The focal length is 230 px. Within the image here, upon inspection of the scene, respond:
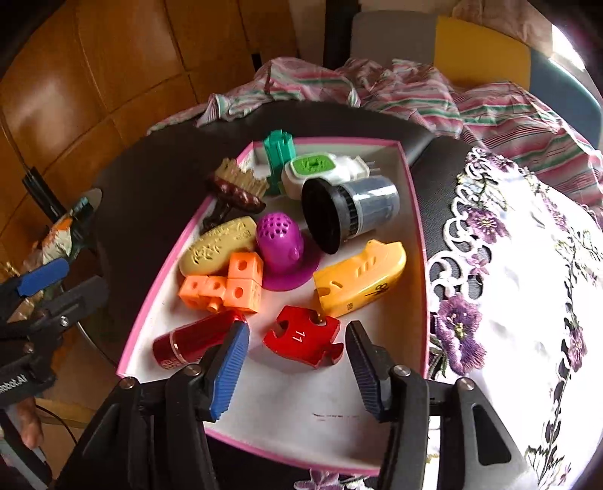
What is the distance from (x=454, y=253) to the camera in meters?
0.168

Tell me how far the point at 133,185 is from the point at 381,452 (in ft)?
1.784

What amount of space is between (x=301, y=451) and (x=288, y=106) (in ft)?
1.962

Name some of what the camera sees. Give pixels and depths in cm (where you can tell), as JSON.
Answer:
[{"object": "embroidered white cloth", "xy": [528, 302]}, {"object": "red cylinder", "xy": [189, 345], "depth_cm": 13.2}, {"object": "pink-rimmed tray", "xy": [302, 407], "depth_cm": 12.1}, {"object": "purple dome", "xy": [279, 241], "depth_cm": 15.2}]

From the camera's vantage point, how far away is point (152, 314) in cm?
15.3

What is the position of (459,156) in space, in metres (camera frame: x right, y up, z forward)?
(0.243, 0.158, 0.255)

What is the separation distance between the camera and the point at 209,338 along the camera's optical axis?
13.6cm

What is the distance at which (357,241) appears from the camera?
186 mm

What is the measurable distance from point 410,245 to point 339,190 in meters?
0.067

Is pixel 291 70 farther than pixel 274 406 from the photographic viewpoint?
Yes

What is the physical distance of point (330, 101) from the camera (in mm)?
488

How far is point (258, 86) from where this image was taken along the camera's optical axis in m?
0.525

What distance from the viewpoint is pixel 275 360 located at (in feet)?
0.465

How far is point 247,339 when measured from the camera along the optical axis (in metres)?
0.112

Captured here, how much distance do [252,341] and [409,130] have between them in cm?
40.0

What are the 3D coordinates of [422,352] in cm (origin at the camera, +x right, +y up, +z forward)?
(6.7, -4.7, 10.4)

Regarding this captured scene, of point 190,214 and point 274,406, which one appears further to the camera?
point 190,214

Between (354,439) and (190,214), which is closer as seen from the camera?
(354,439)
